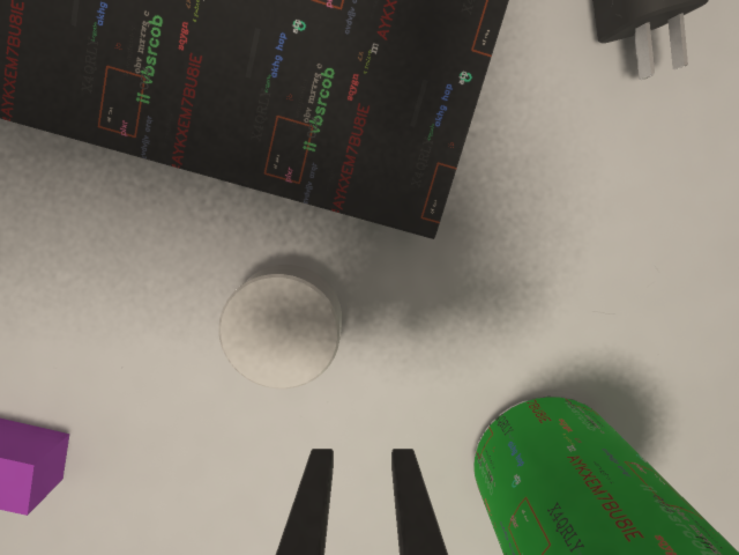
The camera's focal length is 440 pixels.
What depth would a depth sensor at the camera report for the can at (580, 488)? No need to be exact.
16 cm

What is the distance between the camera and the book at (263, 91)? No need to be exact.
16 cm

Determine the distance from the block at (29, 464) to the book at (263, 91). No need to be exact.
20 cm

Which object lies further away from the lens, the charger at (637, 20) or the block at (29, 464)?
The block

